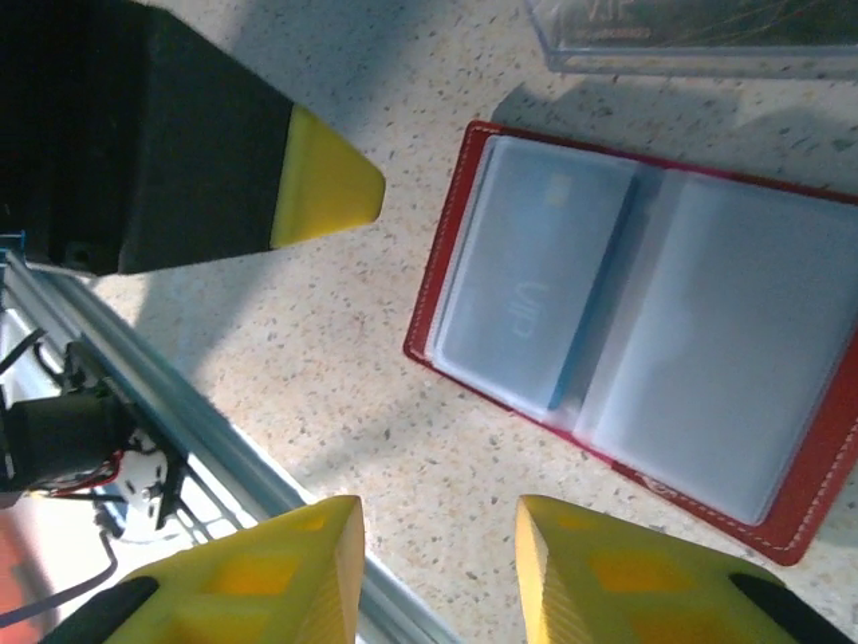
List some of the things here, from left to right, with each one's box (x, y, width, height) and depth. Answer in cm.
- red card holder: [404, 121, 454, 444], 14.3 cm
- clear plastic box: [527, 0, 331, 78], 15.8 cm

